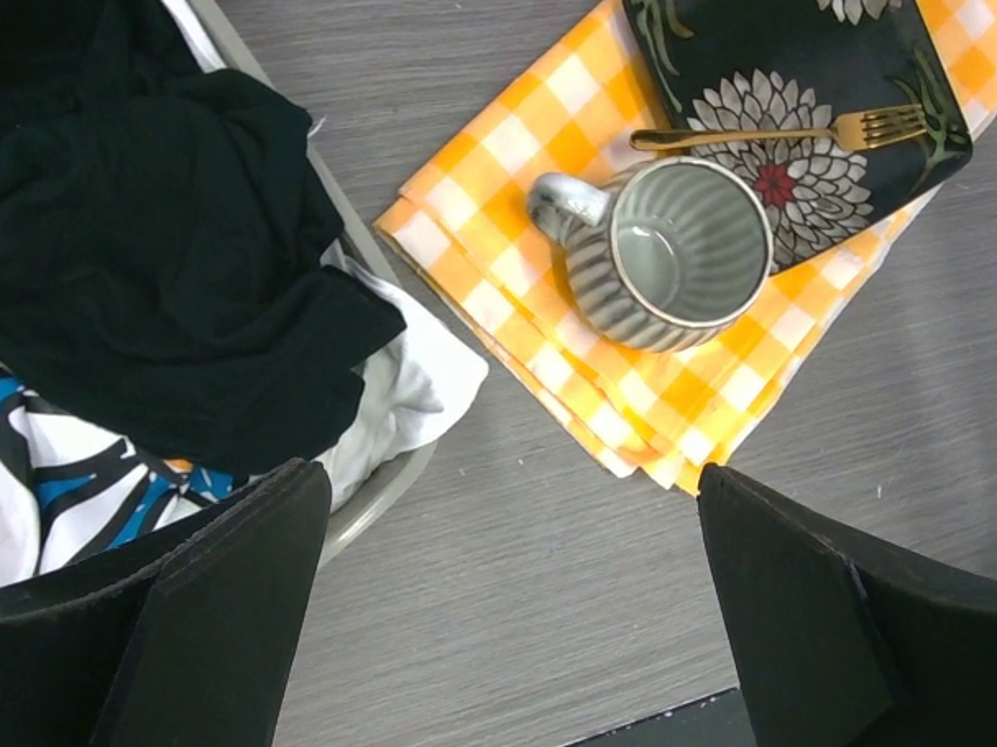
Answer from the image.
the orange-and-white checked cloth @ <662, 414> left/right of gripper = right
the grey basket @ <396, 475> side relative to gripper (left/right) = left
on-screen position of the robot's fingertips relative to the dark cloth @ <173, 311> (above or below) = below
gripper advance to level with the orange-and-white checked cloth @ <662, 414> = 153 millimeters
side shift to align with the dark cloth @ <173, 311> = left: 134 millimeters
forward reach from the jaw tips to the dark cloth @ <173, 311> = 106 millimeters
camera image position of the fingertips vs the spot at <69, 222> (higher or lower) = lower
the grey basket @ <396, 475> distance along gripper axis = 82 millimeters
